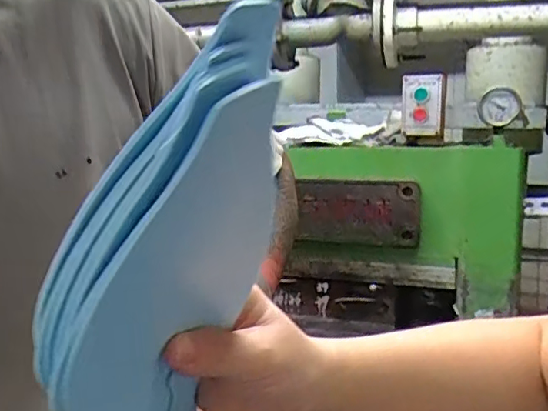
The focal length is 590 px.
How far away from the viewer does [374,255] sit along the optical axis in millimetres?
1125

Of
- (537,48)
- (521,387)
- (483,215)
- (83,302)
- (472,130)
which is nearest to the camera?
(83,302)

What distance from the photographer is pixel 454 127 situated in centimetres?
120.4

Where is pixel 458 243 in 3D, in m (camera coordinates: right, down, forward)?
(0.331, 0.069, 1.076)

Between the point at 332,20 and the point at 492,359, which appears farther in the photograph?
the point at 332,20

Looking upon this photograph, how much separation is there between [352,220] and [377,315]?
8.49 inches

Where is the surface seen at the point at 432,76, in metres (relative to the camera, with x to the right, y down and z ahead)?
(0.291, -0.237, 1.096)

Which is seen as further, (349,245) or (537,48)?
(537,48)

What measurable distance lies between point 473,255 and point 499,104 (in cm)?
26.9

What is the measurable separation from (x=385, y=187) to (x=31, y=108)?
27.74 inches

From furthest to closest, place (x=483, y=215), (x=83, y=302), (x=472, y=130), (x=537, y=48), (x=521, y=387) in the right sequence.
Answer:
(x=537, y=48), (x=472, y=130), (x=483, y=215), (x=521, y=387), (x=83, y=302)

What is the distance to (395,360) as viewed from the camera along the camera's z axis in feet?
1.154

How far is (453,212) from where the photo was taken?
3.494ft

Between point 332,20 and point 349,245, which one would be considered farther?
point 332,20

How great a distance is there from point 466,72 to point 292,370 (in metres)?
1.391

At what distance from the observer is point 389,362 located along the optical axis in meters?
0.349

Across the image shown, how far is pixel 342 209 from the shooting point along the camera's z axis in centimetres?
110.5

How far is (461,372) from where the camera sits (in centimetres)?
36.7

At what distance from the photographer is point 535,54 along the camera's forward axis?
1523 millimetres

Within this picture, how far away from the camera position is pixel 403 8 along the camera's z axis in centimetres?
121.9

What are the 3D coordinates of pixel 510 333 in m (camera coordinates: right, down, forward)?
(0.159, 0.086, 0.404)

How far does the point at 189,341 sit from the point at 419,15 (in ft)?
3.662

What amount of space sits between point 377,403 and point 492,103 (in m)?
0.837
